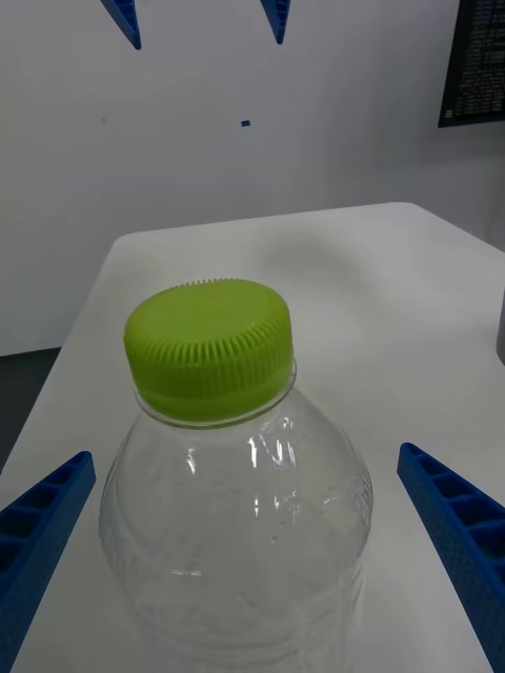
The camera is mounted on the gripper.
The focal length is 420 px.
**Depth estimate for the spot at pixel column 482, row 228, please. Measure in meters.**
1.88 meters

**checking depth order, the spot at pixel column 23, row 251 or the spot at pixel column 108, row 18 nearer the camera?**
the spot at pixel column 108, row 18

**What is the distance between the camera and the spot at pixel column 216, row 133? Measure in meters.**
1.49 meters

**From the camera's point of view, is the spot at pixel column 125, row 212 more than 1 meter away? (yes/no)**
yes

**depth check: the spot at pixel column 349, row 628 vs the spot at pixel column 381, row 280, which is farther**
the spot at pixel column 381, row 280

